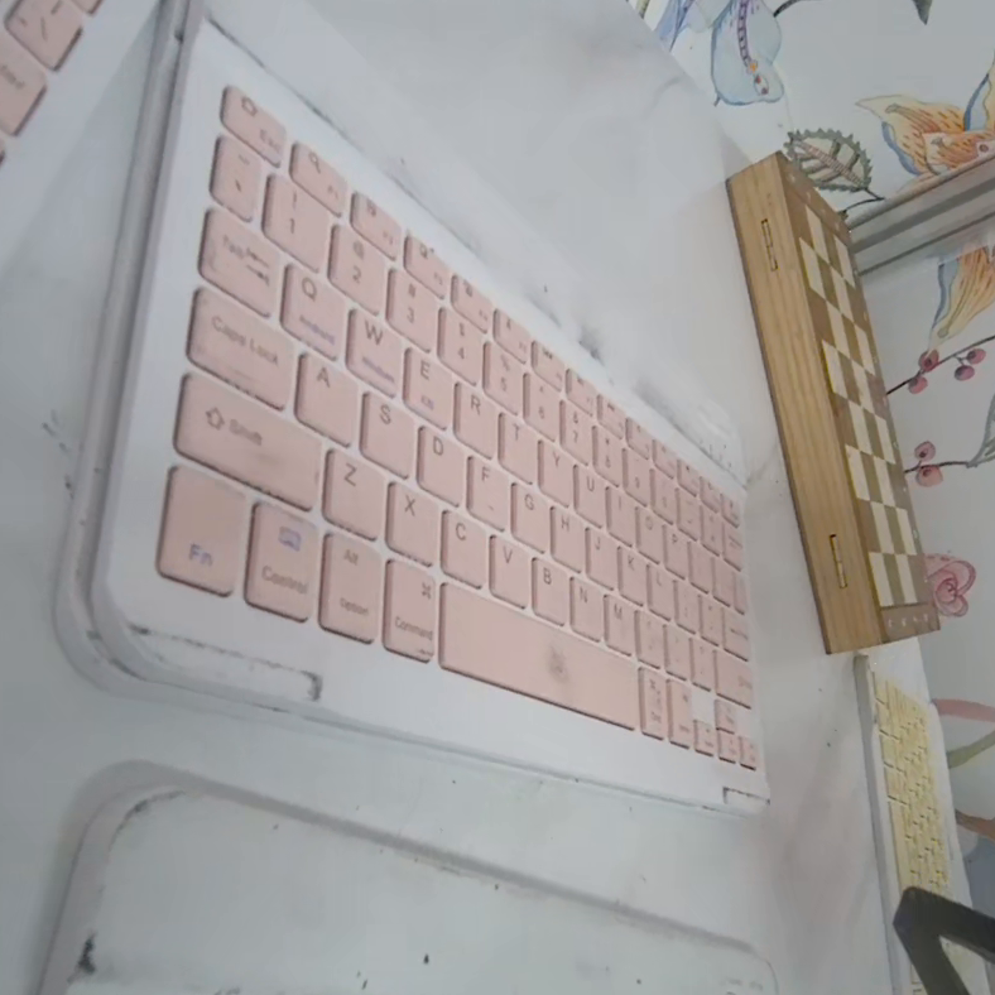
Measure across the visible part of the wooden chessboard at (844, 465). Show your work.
Actual size ~ 23.8 cm
Edges: (775, 154), (884, 641)
Size in the image = sqrt((884 - 775)**2 + (641 - 154)**2) = 499 px
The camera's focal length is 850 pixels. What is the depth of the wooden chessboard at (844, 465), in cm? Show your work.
Distance from the camera = focal length * actual size / size in the image = 850 * 23.8 / 499 = 40.5 cm
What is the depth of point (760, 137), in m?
0.57
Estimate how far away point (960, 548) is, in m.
0.64
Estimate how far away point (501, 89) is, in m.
0.28
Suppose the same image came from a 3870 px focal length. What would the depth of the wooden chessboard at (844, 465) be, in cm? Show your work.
Distance from the camera = focal length * actual size / size in the image = 3870 * 23.8 / 499 = 184.6 cm
